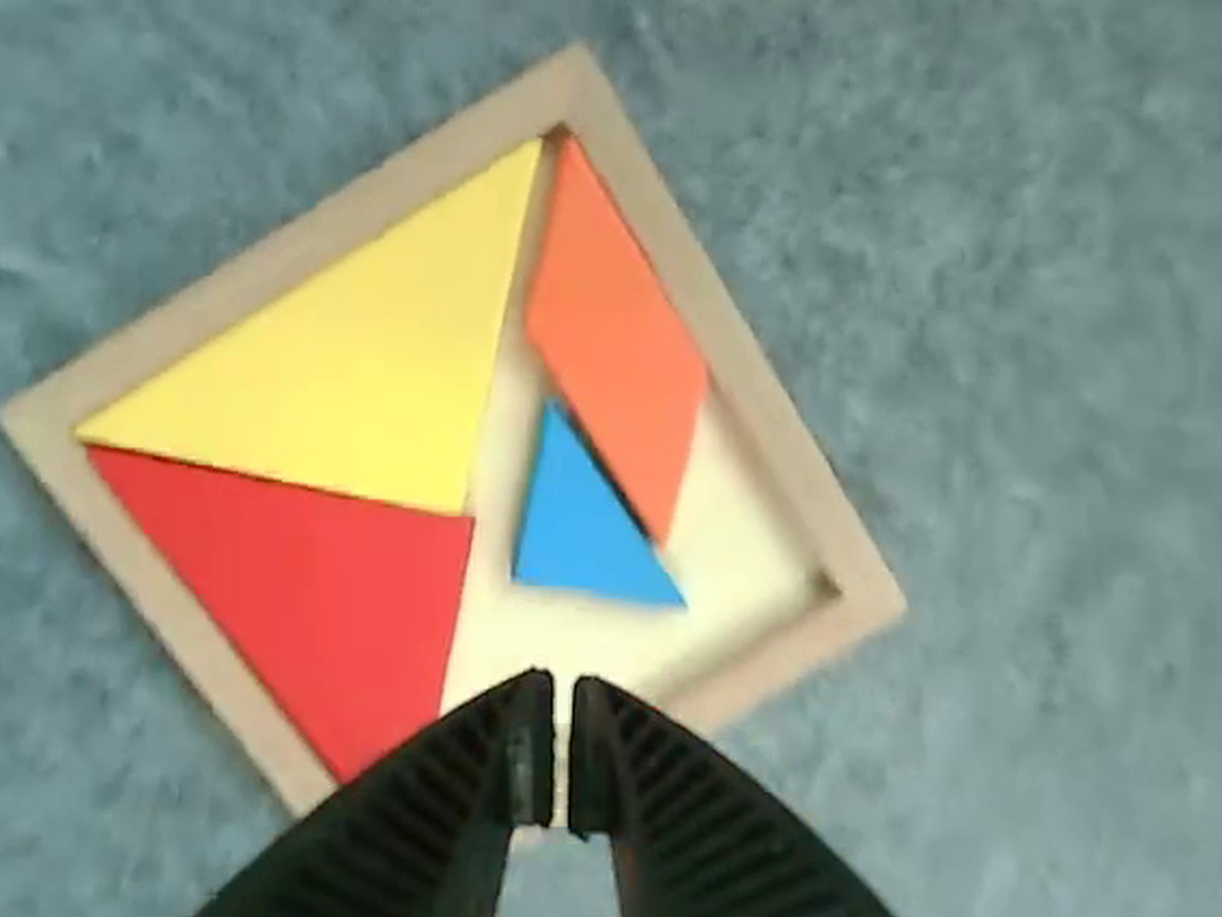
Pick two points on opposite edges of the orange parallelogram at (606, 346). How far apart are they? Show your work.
Physical span ≈ 2.5 cm
Edges: (554, 378), (670, 308)
Span in pixels = √((670 - 554)² + (378 - 308)²) = 135 px
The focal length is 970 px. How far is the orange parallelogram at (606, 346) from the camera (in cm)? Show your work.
Depth = focal length × physical span / span in pixels = 970 × 2.5 / 135 = 18.0 cm
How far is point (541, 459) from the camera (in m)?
0.18
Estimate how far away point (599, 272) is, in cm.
17.4
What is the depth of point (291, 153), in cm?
17.4
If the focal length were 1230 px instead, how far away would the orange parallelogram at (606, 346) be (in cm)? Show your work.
Depth = focal length × physical span / span in pixels = 1230 × 2.5 / 135 = 22.8 cm
